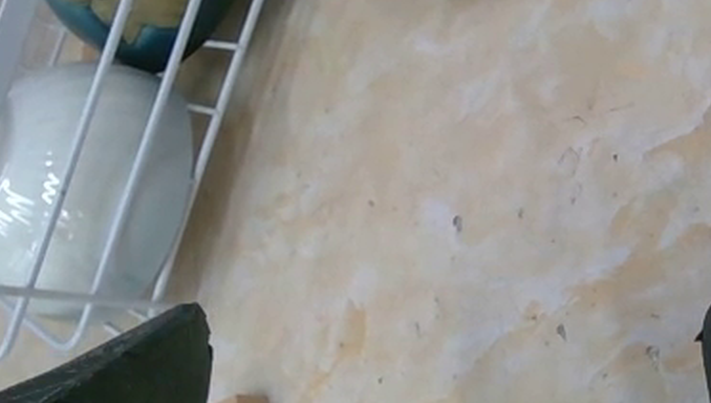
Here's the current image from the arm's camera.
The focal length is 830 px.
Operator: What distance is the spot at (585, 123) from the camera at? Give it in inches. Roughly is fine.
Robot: 10
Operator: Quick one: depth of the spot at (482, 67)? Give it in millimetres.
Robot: 284
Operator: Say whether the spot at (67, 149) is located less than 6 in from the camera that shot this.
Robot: no
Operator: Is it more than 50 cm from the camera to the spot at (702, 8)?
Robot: no
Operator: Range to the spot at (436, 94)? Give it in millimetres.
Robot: 298
